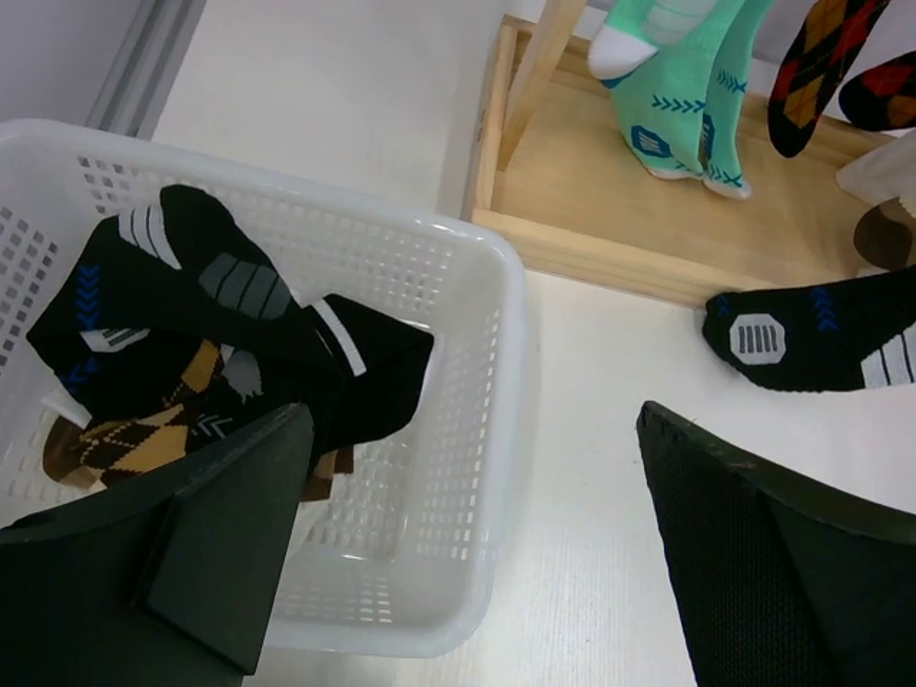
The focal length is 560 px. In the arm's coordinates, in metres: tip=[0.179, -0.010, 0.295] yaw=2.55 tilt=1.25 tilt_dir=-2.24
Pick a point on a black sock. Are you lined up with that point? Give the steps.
Black sock: pixel (840, 335)
Spot straight below the gripper: (382, 507)
Gap right in the image ≈ 0.315 m
Gap up in the image ≈ 0.116 m
Image right, in the arm's axes = (cos(yaw), sin(yaw)) = (cos(2.55), sin(2.55)) = (-0.830, 0.558)
Image up, in the arm's axes = (-sin(yaw), cos(yaw)) = (-0.558, -0.830)
Move = gap right × image right + gap up × image up = 0.315 × (-0.830, 0.558) + 0.116 × (-0.558, -0.830) = (-0.326, 0.079) m
New position = tip + move = (0.179, -0.010) + (-0.326, 0.079) = (-0.147, 0.069) m
Distance to move = √((-0.326)² + 0.079²) = 0.335 m
Lined up (within 0.02 m)? 0.335 ≥ 0.02, so no
